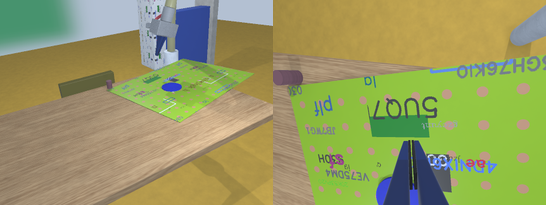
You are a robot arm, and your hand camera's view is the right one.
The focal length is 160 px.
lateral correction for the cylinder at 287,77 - Left
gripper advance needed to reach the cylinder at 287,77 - 0.153 m
